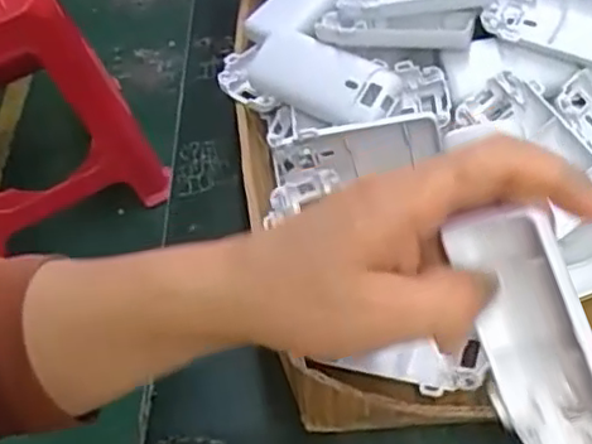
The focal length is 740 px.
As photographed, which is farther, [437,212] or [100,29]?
[100,29]

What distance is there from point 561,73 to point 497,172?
21.2 centimetres

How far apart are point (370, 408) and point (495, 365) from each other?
0.258ft

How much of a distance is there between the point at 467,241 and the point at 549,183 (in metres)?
0.049

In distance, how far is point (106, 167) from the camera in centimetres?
123.3

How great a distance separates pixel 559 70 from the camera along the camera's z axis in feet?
1.367

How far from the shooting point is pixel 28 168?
146.4 cm

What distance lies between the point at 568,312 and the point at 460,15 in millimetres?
245

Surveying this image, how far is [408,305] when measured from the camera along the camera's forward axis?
24.8 centimetres

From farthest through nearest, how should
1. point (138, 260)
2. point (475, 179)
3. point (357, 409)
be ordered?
point (357, 409)
point (138, 260)
point (475, 179)

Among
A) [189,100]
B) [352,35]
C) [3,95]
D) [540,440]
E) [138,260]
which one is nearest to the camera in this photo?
[540,440]

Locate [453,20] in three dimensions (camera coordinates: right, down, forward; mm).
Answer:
(97, -123, 440)

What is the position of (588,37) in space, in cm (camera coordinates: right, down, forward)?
(18.3, -11.5, 44.4)

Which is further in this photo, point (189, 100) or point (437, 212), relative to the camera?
point (189, 100)

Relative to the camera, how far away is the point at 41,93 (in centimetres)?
144.1

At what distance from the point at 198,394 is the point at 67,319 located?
119 millimetres

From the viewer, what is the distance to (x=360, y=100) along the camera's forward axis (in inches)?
16.79

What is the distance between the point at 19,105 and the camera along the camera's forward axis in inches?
57.36

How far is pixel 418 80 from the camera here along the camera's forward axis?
0.436 meters

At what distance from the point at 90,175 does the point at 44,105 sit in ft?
0.956

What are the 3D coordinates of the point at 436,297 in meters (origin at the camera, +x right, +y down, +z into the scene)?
(0.047, 0.025, 0.248)

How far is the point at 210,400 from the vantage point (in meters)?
0.402

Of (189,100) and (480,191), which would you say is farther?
(189,100)
